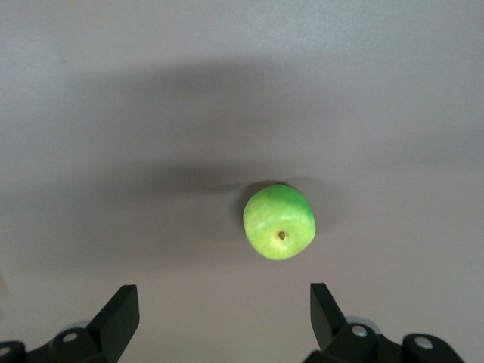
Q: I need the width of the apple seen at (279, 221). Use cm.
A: I'd estimate 7.7 centimeters.
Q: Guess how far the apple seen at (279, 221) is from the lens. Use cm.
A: Close to 30.8 centimeters.
